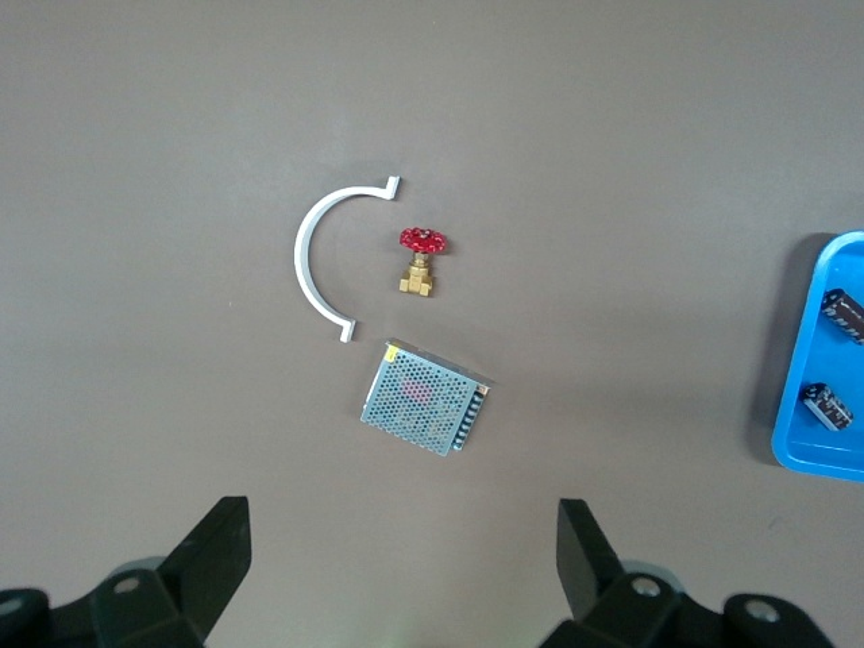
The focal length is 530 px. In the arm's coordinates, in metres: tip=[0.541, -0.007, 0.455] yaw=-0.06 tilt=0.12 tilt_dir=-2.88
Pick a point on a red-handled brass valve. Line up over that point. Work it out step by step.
Red-handled brass valve: pixel (427, 242)
Where the gripper would land: (472, 332)
Error right in the image ≈ -0.045 m
Error up in the image ≈ 0.104 m
Image right, in the arm's axes = (cos(yaw), sin(yaw)) = (cos(-0.06), sin(-0.06)) = (0.998, -0.060)
Image up, in the arm's axes = (-sin(yaw), cos(yaw)) = (0.060, 0.998)
Move = error right × image right + error up × image up = -0.045 × (0.998, -0.060) + 0.104 × (0.060, 0.998) = (-0.039, 0.106) m
New position = tip + move = (0.541, -0.007) + (-0.039, 0.106) = (0.502, 0.099) m
Distance to move = √((-0.039)² + 0.106²) = 0.113 m
Lined up already (within 0.02 m)? 0.113 ≥ 0.02, so no
